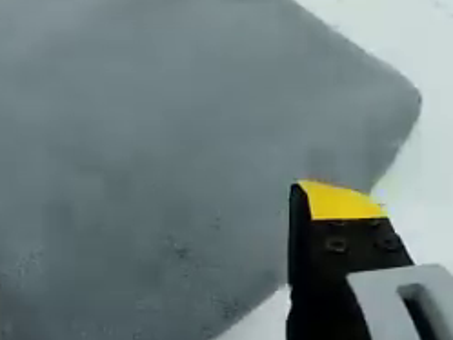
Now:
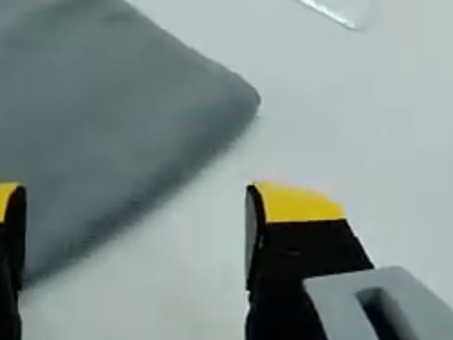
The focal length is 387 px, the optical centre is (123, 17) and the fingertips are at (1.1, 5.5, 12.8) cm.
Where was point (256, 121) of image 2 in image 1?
[415, 122]
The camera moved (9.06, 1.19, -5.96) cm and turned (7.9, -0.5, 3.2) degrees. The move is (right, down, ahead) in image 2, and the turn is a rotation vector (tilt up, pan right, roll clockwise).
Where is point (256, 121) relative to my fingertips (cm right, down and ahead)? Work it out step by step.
In image 1: (415, 122)
Lens distortion: too large to triangulate
Depth ≈ 21.8 cm
Right of the camera ≈ 8.1 cm
Down from the camera ≈ 6.3 cm
From the fingertips = (right, down, depth) − fingertips = (8.1, 6.3, 21.8) − (1.1, 5.5, 12.8) = (7.0, 0.8, 9.0) cm
Would closing now pinch that exact spot? no
